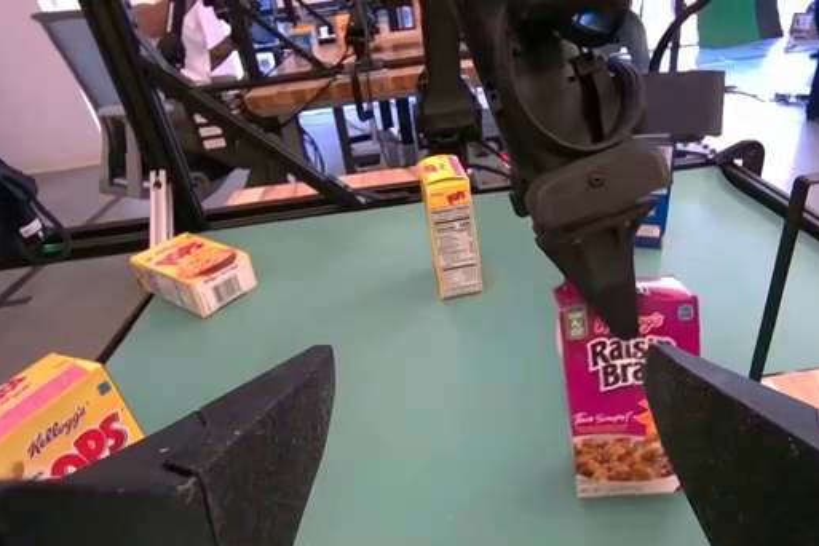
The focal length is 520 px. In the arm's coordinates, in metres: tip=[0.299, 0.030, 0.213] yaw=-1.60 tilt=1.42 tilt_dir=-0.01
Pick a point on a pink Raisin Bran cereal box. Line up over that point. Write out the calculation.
Pink Raisin Bran cereal box: at (628, 391)
Going straight down, the gripper lands: below the image
Error right in the image ≈ 0.066 m
Error up in the image ≈ 0.123 m
Image right, in the arm's axes = (cos(yaw), sin(yaw)) = (cos(-1.60), sin(-1.60)) = (-0.029, -1.000)
Image up, in the arm's axes = (-sin(yaw), cos(yaw)) = (1.000, -0.029)
Move = error right · image right + error up · image up = 0.066 · (-0.029, -1.000) + 0.123 · (1.000, -0.029) = (0.121, -0.070) m
Target = tip + move = (0.299, 0.030) + (0.121, -0.070) = (0.420, -0.040) m
Length of the move = √(0.121² + (-0.070)²) = 0.140 m
Lined up to begin with (within 0.02 m)? 0.140 ≥ 0.02, so no
